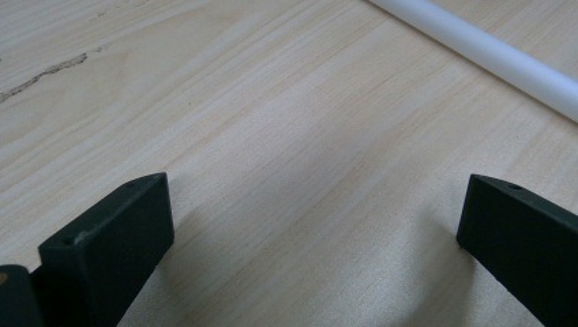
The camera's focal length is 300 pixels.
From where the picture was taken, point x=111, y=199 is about 6.8 centimeters away.
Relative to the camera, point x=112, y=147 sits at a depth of 11.1 centimeters.
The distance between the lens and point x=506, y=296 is 8.9 centimeters.
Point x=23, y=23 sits 14.2 centimeters from the camera.
